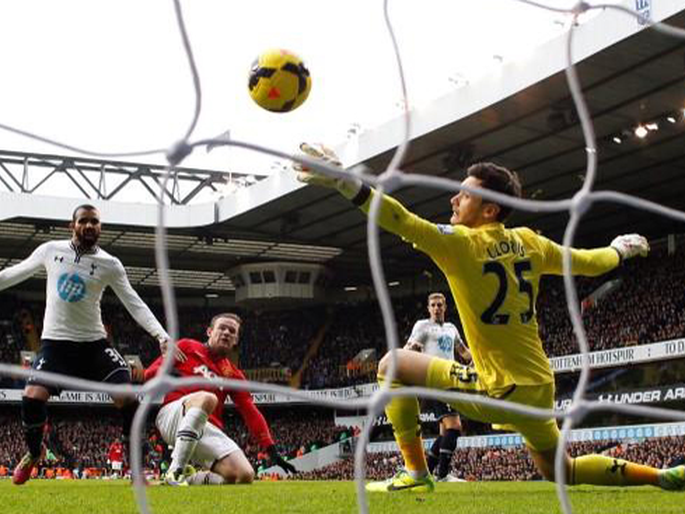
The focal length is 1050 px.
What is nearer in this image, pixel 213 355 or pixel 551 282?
pixel 213 355

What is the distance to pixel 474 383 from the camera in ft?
16.9

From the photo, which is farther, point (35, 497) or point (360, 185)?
point (35, 497)

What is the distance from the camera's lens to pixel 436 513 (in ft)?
17.3

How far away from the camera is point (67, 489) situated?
7.75 meters

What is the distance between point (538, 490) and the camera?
26.4 feet

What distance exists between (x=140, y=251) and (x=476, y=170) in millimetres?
31461

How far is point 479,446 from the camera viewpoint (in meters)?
31.1

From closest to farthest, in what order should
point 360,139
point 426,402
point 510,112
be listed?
point 510,112 → point 360,139 → point 426,402

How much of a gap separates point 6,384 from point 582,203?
35.5 metres

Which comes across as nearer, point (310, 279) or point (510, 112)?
point (510, 112)

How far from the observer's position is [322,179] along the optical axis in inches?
160

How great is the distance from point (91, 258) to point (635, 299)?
2421 cm

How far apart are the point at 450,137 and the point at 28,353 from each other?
2135cm

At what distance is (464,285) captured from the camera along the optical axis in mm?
4887

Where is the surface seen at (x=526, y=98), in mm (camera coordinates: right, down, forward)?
(3535, -3051, 20281)

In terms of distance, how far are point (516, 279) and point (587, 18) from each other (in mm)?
14013

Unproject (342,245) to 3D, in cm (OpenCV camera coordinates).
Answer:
(0, -37, 3492)

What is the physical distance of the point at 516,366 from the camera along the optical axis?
504cm

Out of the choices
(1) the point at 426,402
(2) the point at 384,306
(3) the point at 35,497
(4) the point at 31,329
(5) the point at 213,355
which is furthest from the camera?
(4) the point at 31,329

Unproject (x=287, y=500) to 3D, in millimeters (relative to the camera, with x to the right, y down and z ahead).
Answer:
(-327, 1456, 6252)

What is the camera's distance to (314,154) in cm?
414

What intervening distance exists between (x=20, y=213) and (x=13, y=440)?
10.3 metres
